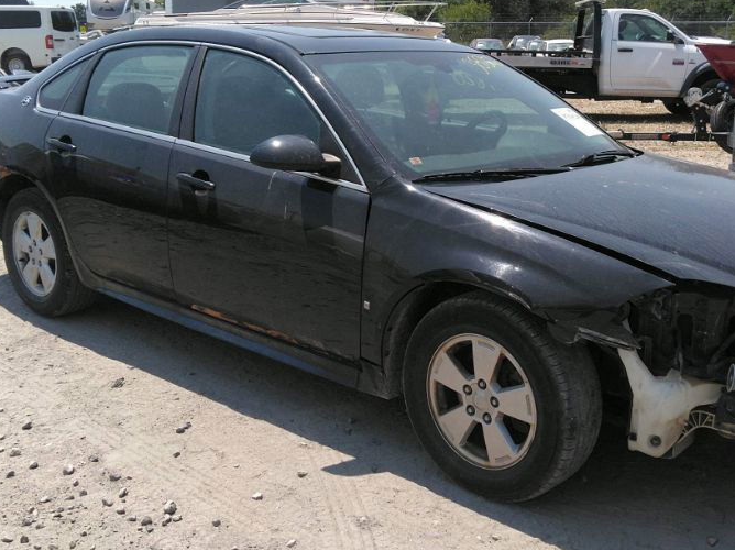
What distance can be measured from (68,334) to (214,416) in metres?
1.54

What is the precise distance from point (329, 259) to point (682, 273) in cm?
145

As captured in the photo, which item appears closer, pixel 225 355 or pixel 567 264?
pixel 567 264

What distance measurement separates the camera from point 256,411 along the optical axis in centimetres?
416

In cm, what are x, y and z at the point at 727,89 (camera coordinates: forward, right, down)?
(1100, 475, -244)

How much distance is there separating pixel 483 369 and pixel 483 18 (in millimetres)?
55451

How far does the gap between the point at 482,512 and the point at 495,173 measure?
1.38 metres

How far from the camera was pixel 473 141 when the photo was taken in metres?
3.89

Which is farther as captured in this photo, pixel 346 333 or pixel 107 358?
pixel 107 358

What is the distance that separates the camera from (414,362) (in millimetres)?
3359

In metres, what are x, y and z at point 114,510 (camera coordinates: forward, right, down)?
(3.38, -0.94, 0.88)

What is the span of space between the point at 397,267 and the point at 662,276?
1018mm

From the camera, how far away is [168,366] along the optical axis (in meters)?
4.74

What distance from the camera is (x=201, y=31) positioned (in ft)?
14.6

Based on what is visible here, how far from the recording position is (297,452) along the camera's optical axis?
3747 millimetres

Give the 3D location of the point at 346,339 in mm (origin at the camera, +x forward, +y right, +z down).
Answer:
(3620, -85, 265)

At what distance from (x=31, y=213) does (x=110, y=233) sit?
2.96 ft

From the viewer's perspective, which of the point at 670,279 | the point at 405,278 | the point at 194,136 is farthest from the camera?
the point at 194,136

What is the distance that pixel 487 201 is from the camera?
3.29 meters

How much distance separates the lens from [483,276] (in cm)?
305

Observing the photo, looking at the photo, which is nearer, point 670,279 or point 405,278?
point 670,279

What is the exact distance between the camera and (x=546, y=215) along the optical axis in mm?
3164

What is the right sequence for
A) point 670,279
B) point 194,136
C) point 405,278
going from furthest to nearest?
point 194,136 → point 405,278 → point 670,279
